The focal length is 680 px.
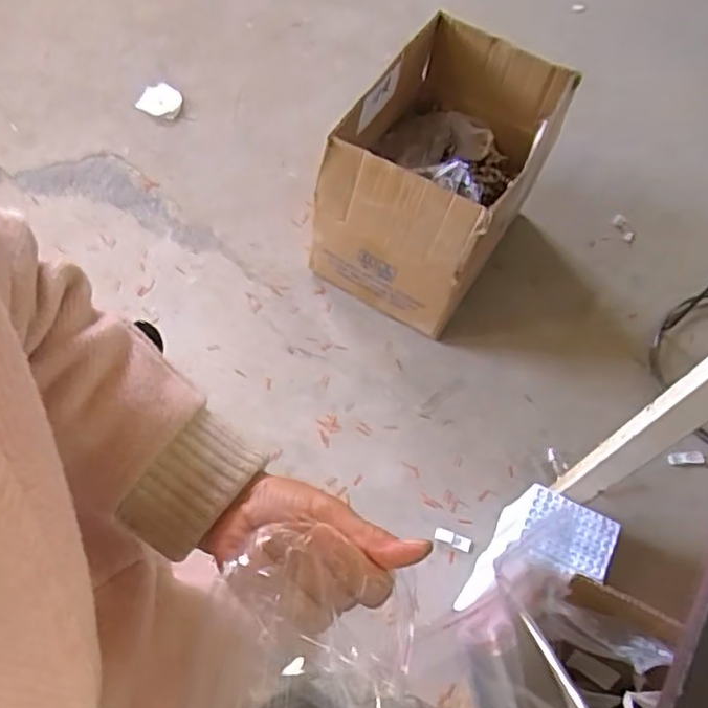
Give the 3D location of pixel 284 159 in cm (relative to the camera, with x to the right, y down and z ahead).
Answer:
(-14.9, -39.6, 144.0)

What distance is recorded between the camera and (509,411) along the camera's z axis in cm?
119.1

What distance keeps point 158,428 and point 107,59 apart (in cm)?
136.4

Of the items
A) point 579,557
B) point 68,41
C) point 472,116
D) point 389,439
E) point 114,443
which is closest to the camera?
point 114,443

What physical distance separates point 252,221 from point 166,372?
1042 mm

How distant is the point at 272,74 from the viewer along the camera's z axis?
154.9 cm

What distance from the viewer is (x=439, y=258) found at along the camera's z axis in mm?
1076

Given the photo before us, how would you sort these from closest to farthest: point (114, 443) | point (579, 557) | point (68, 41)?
point (114, 443)
point (579, 557)
point (68, 41)

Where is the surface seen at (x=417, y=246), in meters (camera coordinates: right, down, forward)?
(0.094, -0.162, 1.078)

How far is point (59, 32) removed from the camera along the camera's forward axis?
1519 mm

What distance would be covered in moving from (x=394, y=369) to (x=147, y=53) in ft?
2.868

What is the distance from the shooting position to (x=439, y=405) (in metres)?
1.185

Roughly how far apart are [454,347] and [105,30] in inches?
41.06

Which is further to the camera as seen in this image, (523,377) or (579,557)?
(523,377)

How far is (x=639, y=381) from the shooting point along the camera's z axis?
1271 mm

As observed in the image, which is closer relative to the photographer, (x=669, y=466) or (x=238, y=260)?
(x=669, y=466)

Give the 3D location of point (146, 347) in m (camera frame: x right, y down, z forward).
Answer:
(-0.124, -0.003, 0.398)

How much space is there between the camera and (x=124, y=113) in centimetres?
144.5

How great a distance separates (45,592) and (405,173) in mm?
900

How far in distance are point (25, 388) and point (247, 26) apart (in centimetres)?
160.0

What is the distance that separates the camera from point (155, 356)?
0.400m

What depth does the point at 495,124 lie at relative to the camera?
50.47 inches
